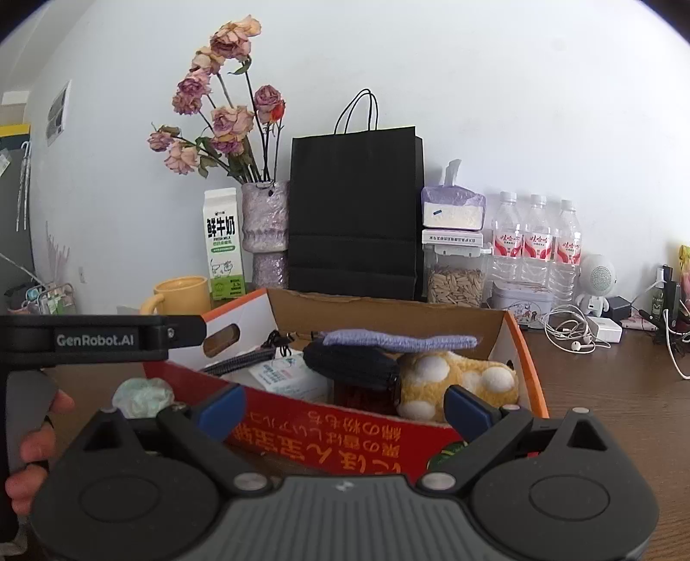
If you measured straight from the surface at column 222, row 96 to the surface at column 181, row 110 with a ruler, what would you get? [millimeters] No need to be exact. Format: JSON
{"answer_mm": 204}
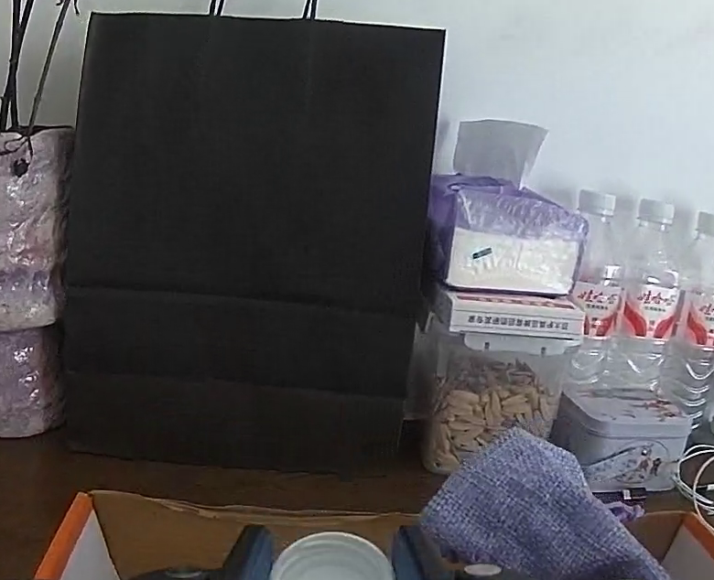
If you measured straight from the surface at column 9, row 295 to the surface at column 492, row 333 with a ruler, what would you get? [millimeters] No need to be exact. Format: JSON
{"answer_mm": 343}
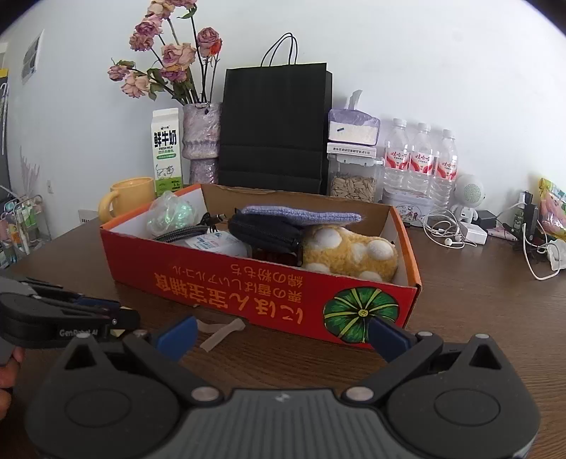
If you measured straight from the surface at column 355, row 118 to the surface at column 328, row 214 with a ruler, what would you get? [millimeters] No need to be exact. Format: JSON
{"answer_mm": 360}
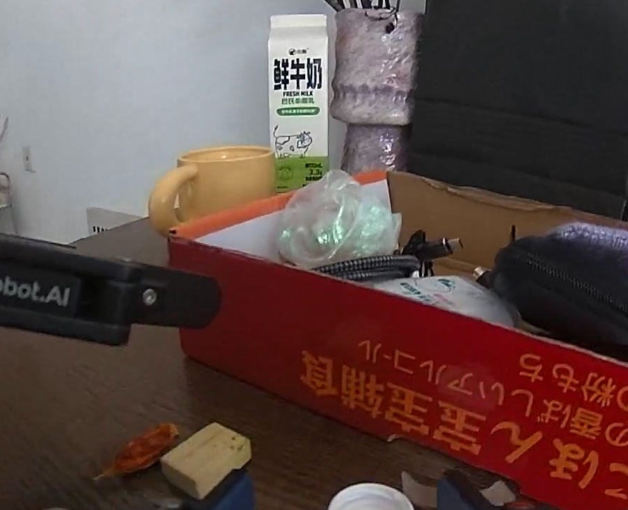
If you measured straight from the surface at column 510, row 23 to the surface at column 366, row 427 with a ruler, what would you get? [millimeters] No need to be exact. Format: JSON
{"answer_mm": 481}
